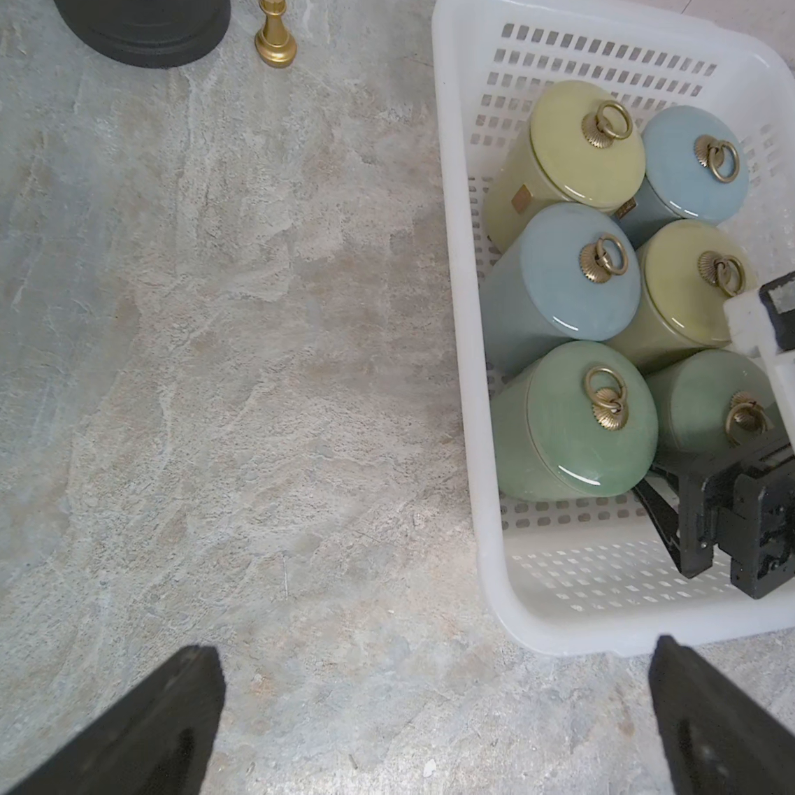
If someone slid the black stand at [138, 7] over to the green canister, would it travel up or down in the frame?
Down.

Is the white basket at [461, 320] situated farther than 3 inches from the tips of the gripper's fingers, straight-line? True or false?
True.

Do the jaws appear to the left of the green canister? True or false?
True.

